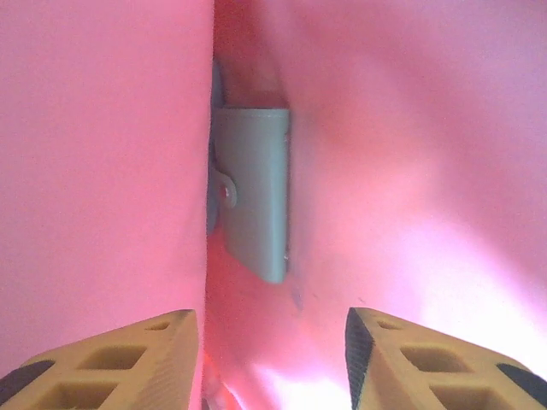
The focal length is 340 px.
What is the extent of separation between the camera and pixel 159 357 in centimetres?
6.6

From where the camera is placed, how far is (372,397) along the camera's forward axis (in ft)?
0.242

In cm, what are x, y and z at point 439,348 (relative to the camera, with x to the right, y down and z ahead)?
(3.6, 3.1, 7.1)

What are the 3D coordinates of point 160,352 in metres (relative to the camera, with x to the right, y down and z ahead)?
(-0.023, 0.030, 0.068)

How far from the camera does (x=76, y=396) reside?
60mm

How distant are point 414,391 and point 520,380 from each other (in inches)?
0.79

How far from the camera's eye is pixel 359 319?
8.3cm

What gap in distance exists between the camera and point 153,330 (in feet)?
0.254

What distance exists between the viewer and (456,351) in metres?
0.068

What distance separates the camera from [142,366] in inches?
2.49

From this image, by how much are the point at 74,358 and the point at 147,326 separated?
0.017m

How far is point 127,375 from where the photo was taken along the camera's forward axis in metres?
0.060

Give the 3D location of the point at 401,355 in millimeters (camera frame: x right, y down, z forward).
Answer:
(26, 31, 67)

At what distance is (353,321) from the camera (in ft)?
0.288

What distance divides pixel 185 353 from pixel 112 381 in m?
0.026
